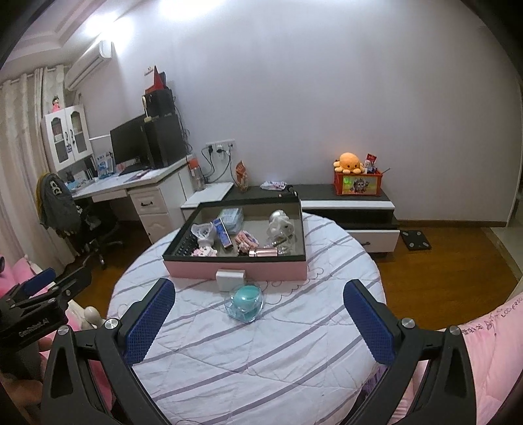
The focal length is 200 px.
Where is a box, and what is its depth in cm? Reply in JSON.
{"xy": [291, 266], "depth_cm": 33.7}
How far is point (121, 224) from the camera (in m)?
2.21
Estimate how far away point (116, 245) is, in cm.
184.4
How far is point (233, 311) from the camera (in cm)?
30.1
